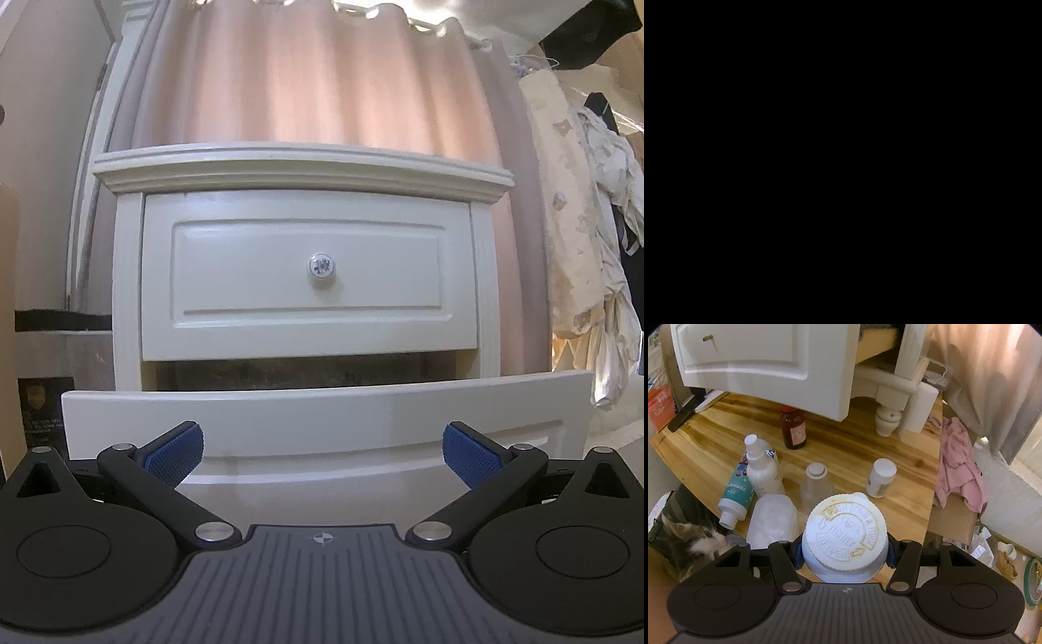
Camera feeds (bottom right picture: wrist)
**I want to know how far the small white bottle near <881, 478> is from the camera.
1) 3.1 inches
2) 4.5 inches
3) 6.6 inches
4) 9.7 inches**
4

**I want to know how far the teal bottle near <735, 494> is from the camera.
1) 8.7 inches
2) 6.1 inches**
1

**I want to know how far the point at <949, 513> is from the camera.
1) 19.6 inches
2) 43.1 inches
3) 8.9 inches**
1

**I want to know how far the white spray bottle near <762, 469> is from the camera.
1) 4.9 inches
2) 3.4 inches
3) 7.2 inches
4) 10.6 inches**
3

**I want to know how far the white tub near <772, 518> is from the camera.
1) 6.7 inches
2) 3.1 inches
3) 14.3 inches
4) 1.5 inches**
1

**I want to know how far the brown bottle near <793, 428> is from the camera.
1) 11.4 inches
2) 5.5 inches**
1

